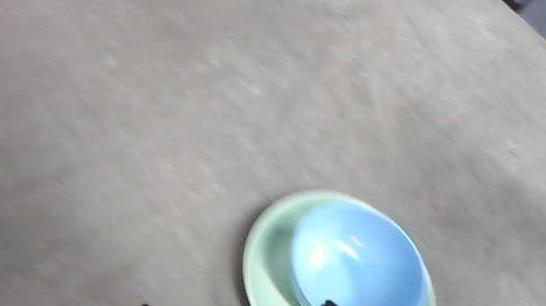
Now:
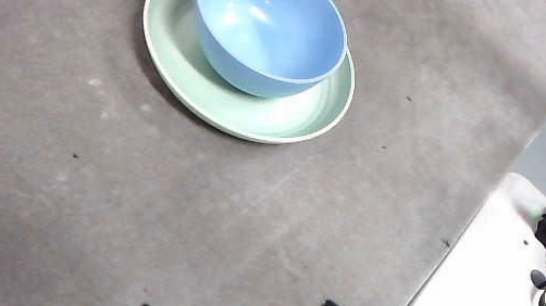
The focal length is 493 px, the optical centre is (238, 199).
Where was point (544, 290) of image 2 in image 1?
out of view
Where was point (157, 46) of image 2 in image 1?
[252, 281]
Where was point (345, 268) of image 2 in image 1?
out of view
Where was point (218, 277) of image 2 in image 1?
out of view
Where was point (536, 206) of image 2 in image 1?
out of view
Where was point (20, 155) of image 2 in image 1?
out of view
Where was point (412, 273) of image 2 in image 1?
out of view
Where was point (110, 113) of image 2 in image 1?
out of view
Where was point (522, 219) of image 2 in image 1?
out of view
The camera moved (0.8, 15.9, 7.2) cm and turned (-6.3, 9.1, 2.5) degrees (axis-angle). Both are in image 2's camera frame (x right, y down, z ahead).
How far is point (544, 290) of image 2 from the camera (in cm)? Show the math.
In image 1: out of view, so can't triangulate
Depth by eye ≈ 47.2 cm
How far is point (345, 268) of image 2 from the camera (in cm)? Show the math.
In image 1: out of view, so can't triangulate
Depth by eye ≈ 40.2 cm
